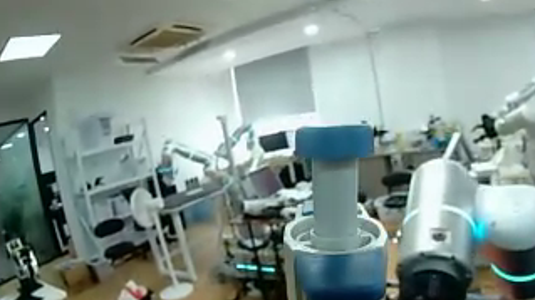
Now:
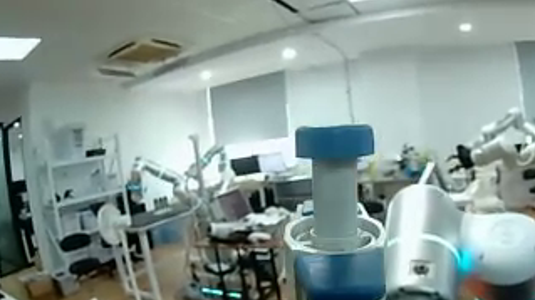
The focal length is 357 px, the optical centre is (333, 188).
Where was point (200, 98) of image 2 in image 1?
[224, 78]
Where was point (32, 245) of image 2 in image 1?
[65, 234]
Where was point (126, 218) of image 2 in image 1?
[158, 201]
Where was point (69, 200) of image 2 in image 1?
[100, 187]
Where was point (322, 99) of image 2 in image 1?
[347, 73]
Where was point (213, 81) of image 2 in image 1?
[237, 61]
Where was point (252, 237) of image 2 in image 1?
[284, 212]
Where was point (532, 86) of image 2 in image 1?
out of view
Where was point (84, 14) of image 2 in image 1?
[103, 6]
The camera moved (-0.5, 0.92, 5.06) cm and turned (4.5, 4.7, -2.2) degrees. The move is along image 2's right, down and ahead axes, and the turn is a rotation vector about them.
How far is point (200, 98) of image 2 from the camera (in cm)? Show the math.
Match in image 1: (224, 78)
Lens distortion: too large to triangulate
Estimated depth: about 622.2 cm
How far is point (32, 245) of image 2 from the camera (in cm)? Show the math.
Match in image 1: (65, 234)
Lens distortion: too large to triangulate
Estimated depth: about 397.0 cm
